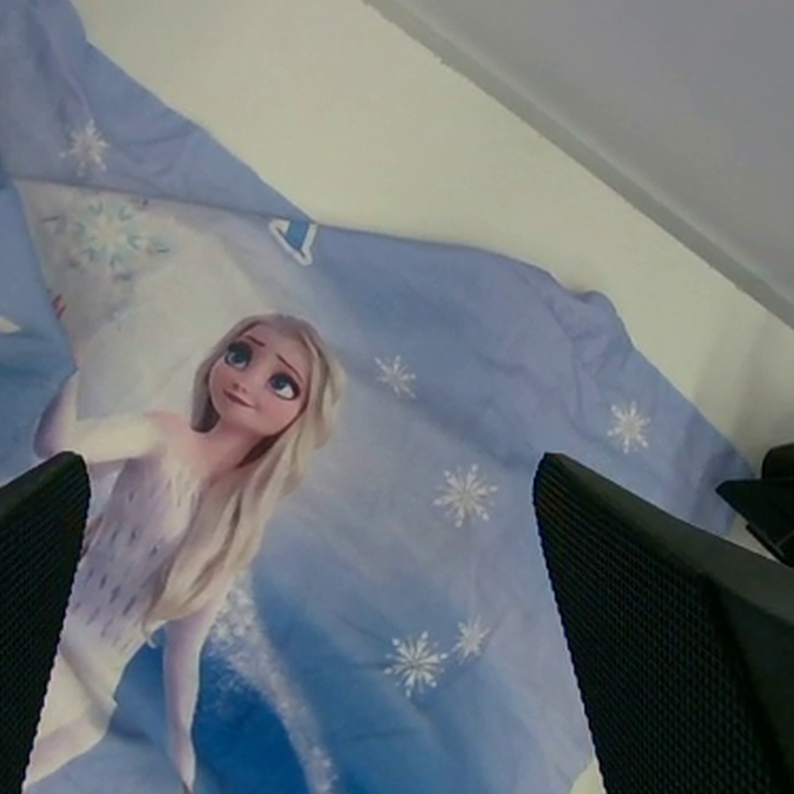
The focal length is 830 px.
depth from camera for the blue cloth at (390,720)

52 cm

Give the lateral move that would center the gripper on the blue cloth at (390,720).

right 4 cm

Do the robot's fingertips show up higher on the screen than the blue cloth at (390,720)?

yes

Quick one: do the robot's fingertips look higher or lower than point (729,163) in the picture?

lower

